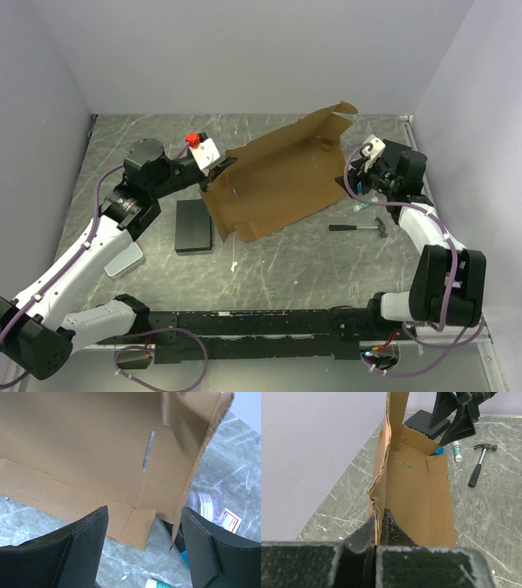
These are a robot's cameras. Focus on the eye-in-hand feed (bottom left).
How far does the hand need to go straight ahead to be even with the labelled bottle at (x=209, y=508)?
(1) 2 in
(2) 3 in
2
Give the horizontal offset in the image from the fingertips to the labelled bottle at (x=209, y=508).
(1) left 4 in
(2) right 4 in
2
